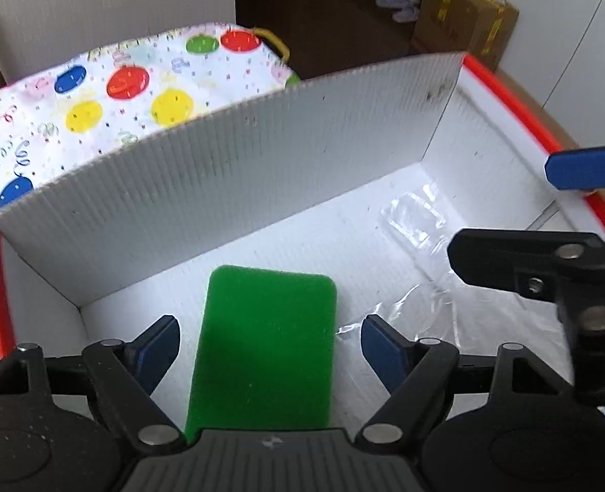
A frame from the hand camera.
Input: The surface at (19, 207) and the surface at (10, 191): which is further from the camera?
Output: the surface at (10, 191)
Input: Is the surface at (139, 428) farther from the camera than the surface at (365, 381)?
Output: no
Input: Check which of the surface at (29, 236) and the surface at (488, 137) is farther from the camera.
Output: the surface at (488, 137)
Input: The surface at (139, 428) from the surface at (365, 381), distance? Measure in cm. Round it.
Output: 17 cm
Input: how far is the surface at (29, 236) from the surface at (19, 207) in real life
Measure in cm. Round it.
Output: 2 cm
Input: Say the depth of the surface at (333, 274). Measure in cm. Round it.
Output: 24 cm
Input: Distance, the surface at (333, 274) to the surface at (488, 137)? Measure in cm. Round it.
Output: 13 cm
